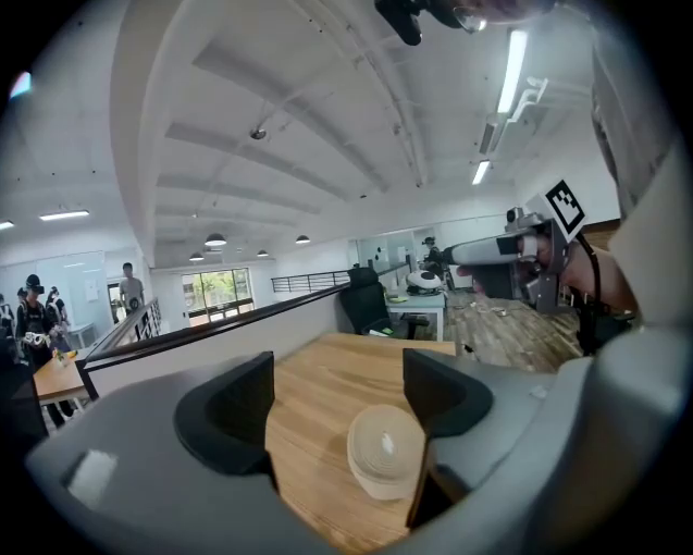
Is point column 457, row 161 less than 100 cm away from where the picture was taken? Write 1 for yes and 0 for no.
0
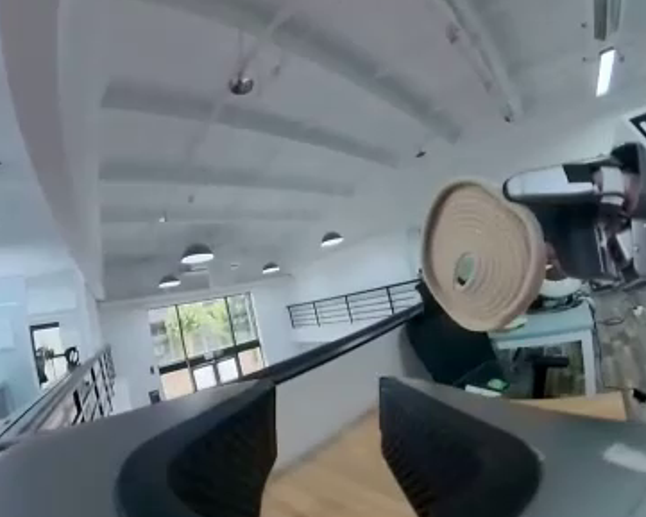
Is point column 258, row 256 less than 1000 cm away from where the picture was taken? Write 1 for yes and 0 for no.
1
